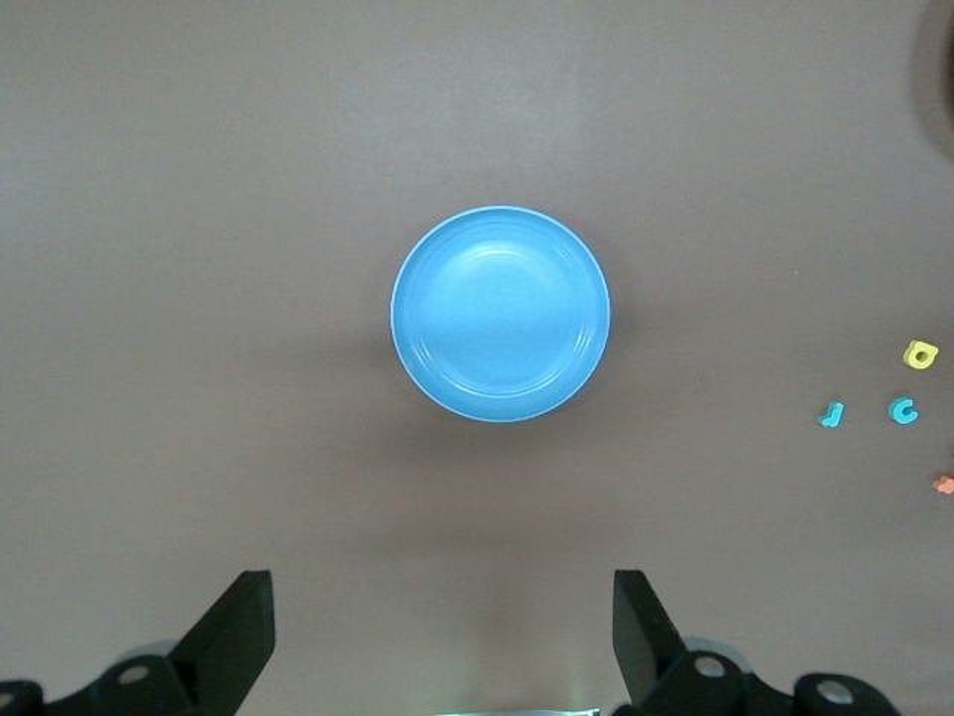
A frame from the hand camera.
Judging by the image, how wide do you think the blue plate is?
0.196 m
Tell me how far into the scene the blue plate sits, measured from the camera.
0.533 m
